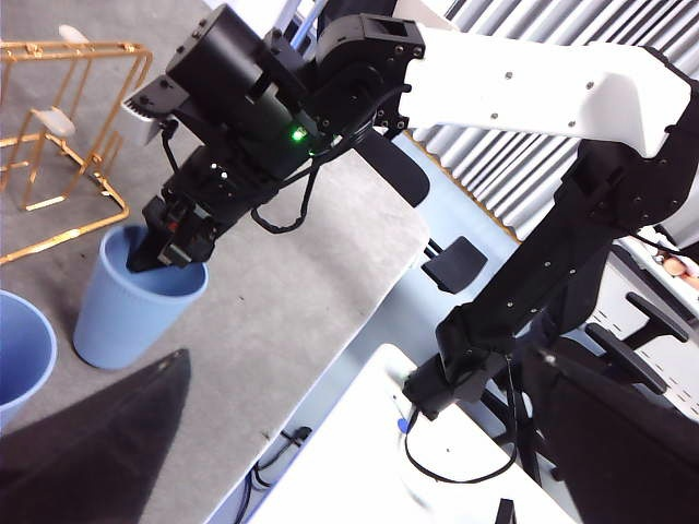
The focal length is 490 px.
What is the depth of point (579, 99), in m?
0.360
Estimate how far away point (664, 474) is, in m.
0.082
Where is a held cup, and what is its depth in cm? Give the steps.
Pixel: (126, 316)
Endpoints: (91, 278), (168, 327)
Apparent size = √((168 - 91)² + (327 - 278)²) = 91 px
Physical size ≈ 6.7 cm
Distance from the camera = focal length · physical size / apparent size = 490 · 6.7 / 91 = 36.1 cm
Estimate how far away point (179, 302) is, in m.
0.373
